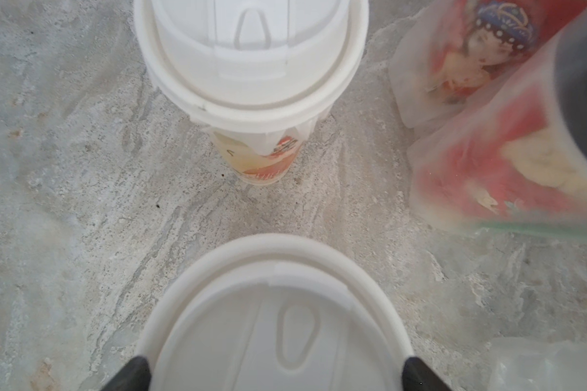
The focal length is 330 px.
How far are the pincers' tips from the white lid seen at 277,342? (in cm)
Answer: 1.1
